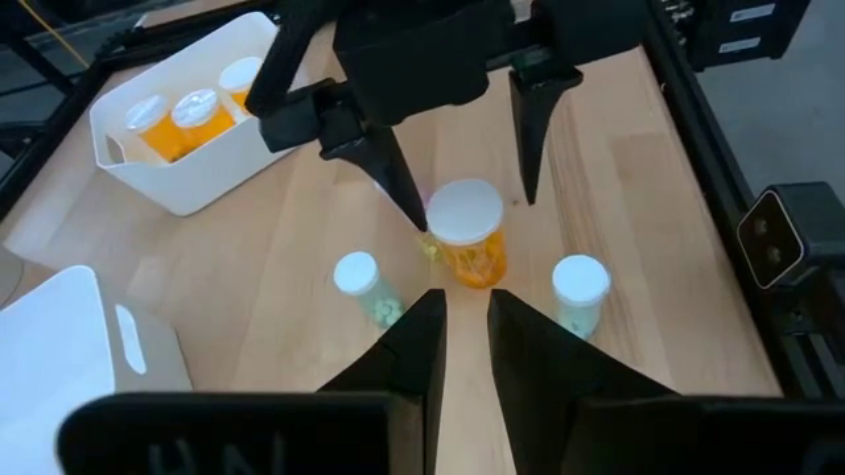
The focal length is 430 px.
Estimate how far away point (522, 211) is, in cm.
32.0
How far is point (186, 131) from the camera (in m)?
0.39
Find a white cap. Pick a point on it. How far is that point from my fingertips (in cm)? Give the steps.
Where the fingertips would meet: pixel (466, 316), depth ≈ 11.0 cm
White cap: pixel (465, 210), depth ≈ 24.9 cm
Ahead = object depth − fingertip depth = 24.9 − 11.0 = 13.9 cm
Right of the fingertips ≈ 1.3 cm
Down from the fingertips ≈ -3.7 cm
Total distance = √(ahead² + right² + down²) = √(13.9² + 1.3² + (-3.7)²) = 14.4 cm
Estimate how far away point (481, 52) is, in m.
0.15
